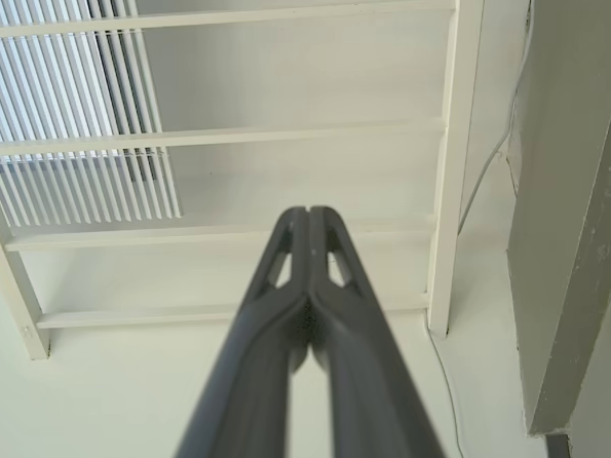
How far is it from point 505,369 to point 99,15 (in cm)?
104.2

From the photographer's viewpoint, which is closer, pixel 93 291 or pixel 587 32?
pixel 587 32

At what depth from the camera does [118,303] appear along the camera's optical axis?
3.609ft

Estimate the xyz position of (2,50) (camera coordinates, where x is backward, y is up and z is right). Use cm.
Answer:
(-84.9, 31.8, -54.3)

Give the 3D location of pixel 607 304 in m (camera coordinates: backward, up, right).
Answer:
(-0.858, -0.126, 0.505)

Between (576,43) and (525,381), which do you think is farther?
(525,381)

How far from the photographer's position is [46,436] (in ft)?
3.49

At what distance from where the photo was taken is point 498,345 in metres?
1.08

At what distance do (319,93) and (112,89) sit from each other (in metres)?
0.42

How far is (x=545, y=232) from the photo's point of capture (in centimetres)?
90.8

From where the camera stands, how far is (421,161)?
1.12m

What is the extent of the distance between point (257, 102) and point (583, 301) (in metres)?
0.72

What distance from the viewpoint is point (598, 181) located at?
2.391 ft

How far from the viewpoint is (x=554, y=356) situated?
933mm

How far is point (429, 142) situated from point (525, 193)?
225 millimetres

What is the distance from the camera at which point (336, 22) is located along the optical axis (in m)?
0.97

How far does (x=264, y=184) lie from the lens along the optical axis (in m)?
1.15

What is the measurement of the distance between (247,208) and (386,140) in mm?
347

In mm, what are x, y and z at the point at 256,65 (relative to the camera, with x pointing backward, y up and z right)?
(-1020, 343, -103)

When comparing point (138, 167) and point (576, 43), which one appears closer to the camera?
point (576, 43)

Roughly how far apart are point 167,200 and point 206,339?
310mm
